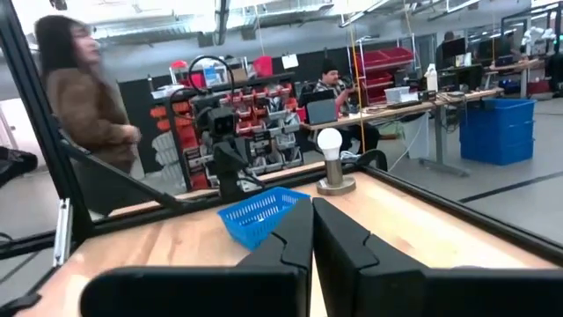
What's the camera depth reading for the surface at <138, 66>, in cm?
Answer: 418.7 cm
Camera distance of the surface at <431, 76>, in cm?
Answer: 261.0 cm
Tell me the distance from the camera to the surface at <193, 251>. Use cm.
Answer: 53.3 cm
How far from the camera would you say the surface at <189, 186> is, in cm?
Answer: 260.2 cm
